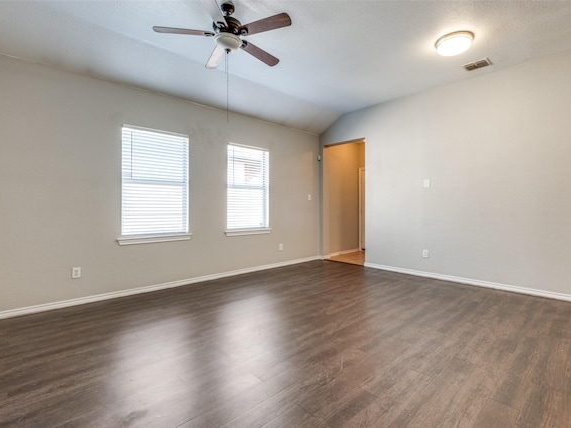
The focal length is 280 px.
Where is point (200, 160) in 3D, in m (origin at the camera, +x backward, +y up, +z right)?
(-4.36, 0.83, -1.32)

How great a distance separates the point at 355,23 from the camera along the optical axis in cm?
273

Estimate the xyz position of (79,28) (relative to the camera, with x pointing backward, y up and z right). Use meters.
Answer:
(-2.92, 1.90, -2.09)

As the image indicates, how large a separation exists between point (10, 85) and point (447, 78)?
5343 millimetres

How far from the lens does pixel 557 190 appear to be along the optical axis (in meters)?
3.23

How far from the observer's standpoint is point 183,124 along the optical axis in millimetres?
4178

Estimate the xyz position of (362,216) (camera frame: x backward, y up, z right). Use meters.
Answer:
(-7.25, -0.06, 2.08)

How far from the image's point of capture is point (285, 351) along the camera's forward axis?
217 cm

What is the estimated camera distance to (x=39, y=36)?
114 inches

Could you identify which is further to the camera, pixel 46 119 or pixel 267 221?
pixel 267 221

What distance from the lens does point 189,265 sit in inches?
168

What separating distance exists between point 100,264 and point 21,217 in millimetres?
908

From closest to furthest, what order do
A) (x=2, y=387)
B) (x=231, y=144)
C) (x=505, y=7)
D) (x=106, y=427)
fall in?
(x=106, y=427), (x=2, y=387), (x=505, y=7), (x=231, y=144)

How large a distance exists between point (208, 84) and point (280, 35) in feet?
4.87

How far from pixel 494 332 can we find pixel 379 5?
10.4 ft

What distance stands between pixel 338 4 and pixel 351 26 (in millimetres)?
343

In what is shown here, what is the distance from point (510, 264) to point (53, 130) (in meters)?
5.90

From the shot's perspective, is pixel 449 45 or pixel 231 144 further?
pixel 231 144

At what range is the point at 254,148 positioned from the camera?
5.04 meters

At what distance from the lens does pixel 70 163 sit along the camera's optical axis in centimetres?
334

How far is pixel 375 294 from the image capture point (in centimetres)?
354

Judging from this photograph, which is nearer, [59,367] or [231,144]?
[59,367]

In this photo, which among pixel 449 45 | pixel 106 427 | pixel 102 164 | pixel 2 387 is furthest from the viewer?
pixel 102 164
